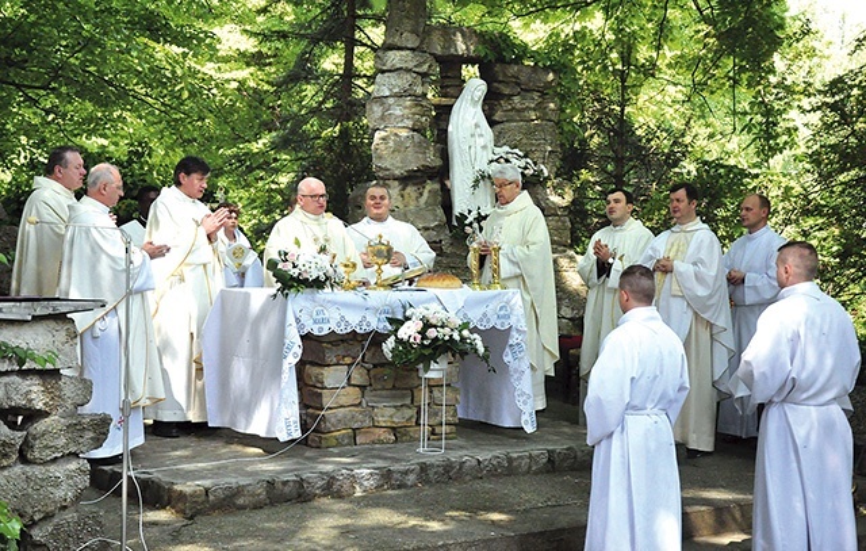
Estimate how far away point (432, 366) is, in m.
8.117
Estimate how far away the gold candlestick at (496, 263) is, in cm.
935.2
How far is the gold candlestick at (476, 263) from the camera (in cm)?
938.3
